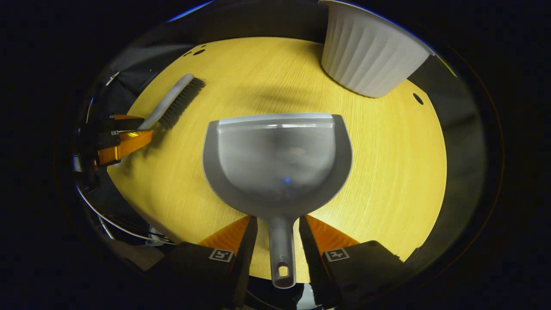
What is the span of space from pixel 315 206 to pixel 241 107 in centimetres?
20.7

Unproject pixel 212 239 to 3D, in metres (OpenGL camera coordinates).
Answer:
(-0.052, -0.075, -0.085)

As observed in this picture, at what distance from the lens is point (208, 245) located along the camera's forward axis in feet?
0.245

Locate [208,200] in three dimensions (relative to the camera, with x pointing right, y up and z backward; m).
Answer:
(-0.107, -0.076, -0.189)

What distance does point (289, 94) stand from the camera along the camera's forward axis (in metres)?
0.223

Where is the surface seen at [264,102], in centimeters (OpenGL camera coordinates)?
(-2.1, 10.9, -22.0)

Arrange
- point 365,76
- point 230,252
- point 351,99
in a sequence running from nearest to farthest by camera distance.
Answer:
point 230,252, point 365,76, point 351,99

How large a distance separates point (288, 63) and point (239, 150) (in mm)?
253

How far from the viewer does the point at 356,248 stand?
6.1 cm

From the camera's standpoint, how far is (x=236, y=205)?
0.454ft

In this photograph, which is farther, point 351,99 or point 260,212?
point 351,99

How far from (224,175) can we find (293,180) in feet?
0.292

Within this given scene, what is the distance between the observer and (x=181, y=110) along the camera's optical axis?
0.221 metres

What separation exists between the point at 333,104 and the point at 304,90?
0.204 feet

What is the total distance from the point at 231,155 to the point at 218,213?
10.7cm

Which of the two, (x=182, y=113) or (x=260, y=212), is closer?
(x=260, y=212)

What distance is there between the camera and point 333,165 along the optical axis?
16.6 centimetres

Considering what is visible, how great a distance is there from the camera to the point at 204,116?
0.719ft

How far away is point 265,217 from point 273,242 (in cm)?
3.1

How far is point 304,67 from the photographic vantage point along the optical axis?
23.8cm

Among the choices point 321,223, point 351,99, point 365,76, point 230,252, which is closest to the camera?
point 230,252

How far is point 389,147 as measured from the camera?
7.61 inches
